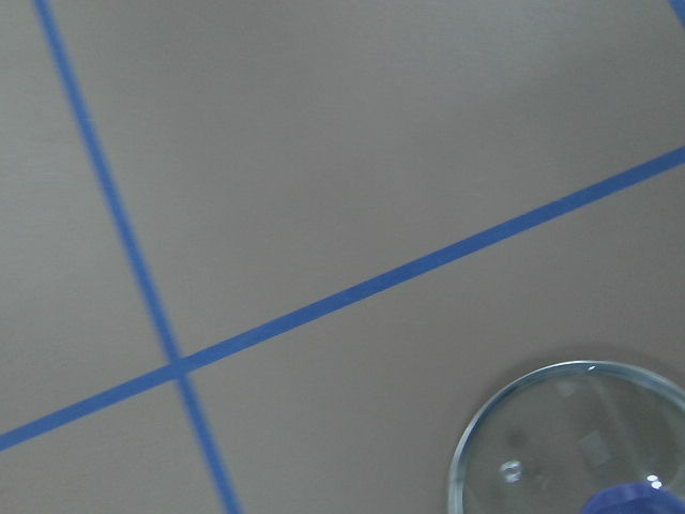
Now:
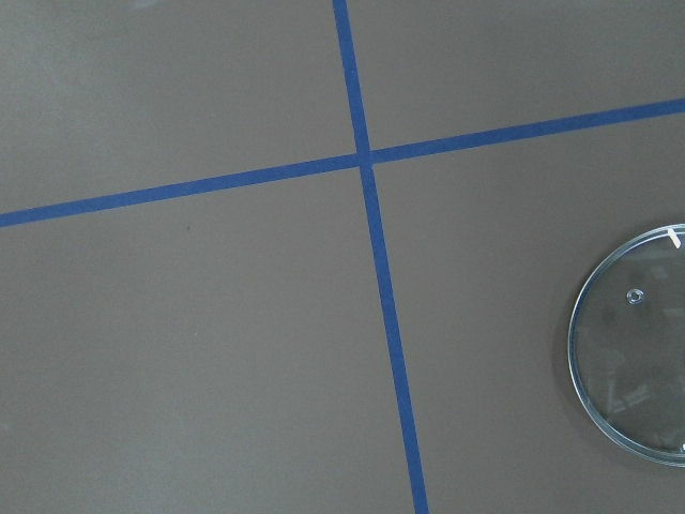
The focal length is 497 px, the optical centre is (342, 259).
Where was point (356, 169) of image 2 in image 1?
[172, 382]
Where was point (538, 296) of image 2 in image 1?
[409, 486]
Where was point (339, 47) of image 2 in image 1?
[131, 253]
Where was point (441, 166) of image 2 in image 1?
[265, 358]
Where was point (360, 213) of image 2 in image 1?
[185, 432]
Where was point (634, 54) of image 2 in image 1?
[444, 187]
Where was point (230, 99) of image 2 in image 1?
[25, 334]
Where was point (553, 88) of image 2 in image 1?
[367, 244]
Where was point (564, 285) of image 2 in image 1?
[436, 466]
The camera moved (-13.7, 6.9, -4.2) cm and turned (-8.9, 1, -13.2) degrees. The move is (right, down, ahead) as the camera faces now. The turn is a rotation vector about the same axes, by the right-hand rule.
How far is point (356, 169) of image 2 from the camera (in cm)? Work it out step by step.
In image 1: (172, 382)
Lens distortion: small
With the camera's turn undone = (172, 382) rotated by (8.9, -1, 13.2) degrees = (151, 262)
Parallax in x = 151 - 356 = -205 px
Pixels from centre = 151 - 342 = -191 px
Depth = (focal length * move right - pixels from centre * move ahead) / parallax = (497 * (-13.7) - (-191) * (-4.2)) / (-205) = (-6808.9 - 802.2) / (-205) = -7611.1 / (-205) = 37.1 cm
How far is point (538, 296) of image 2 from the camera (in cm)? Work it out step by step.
In image 1: (409, 486)
Lens distortion: small
With the camera's turn undone = (409, 486) rotated by (8.9, -1, 13.2) degrees = (355, 406)
Parallax in x = 355 - 538 = -183 px
Pixels from centre = 355 - 342 = 13 px
Depth = (focal length * move right - pixels from centre * move ahead) / parallax = (497 * (-13.7) - 13 * (-4.2)) / (-183) = (-6808.9 - (-54.6)) / (-183) = -6754.3 / (-183) = 36.9 cm
